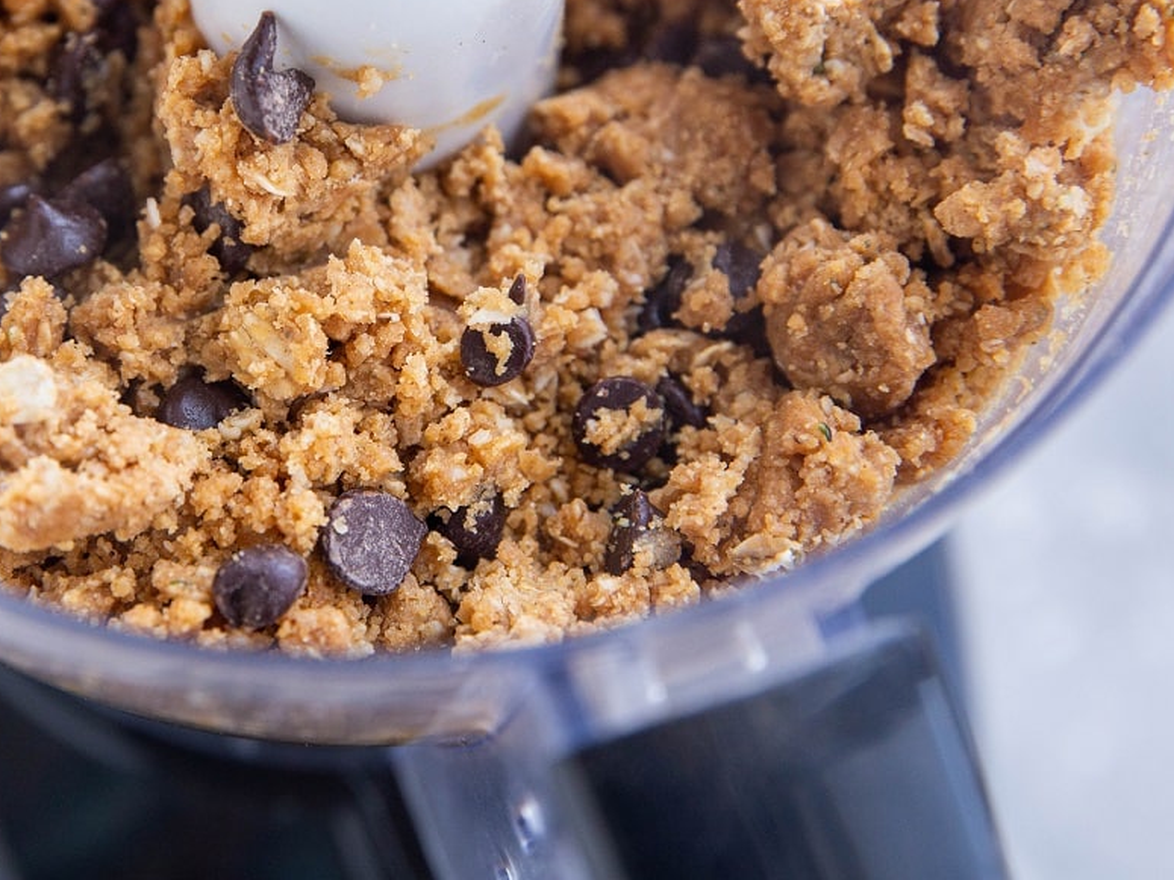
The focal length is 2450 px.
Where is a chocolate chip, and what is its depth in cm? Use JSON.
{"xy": [268, 87], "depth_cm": 21.2}
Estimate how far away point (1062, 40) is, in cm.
21.6
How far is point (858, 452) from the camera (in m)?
0.21
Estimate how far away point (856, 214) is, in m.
0.23
